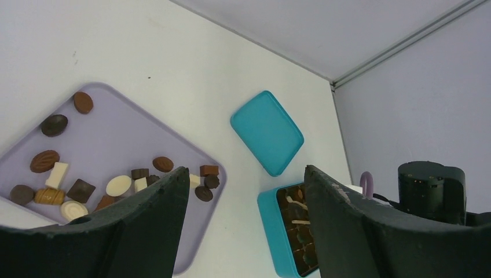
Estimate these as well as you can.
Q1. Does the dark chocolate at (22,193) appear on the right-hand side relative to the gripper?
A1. No

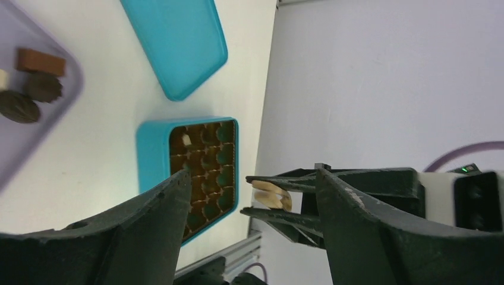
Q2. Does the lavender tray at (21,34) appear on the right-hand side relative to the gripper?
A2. No

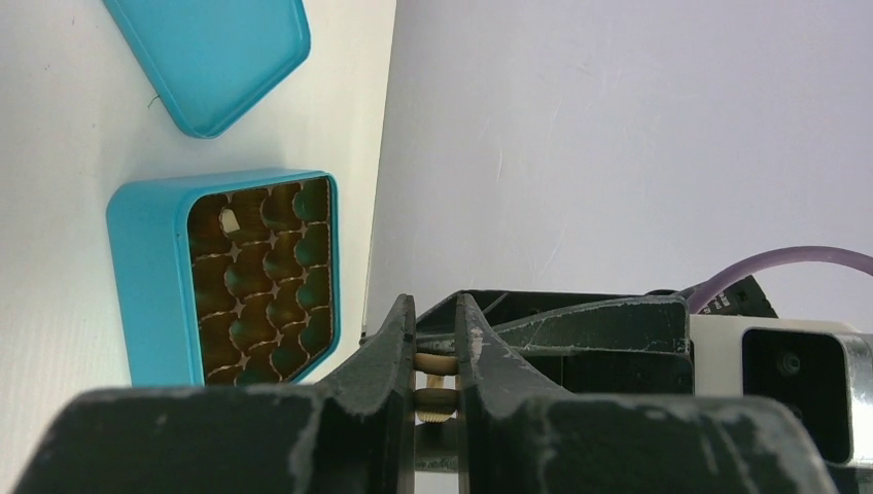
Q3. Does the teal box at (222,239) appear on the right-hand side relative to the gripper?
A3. No

